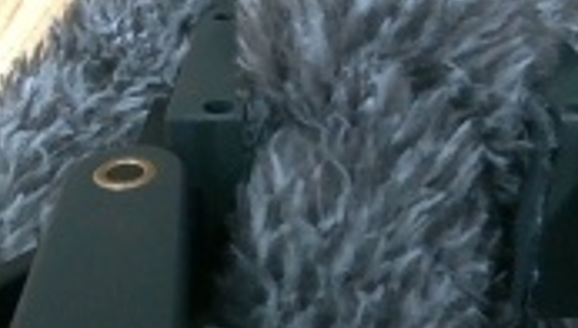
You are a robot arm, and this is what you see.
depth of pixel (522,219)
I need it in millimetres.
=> 83
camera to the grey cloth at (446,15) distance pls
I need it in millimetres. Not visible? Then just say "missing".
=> 82
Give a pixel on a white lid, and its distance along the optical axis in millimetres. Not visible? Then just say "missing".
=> missing
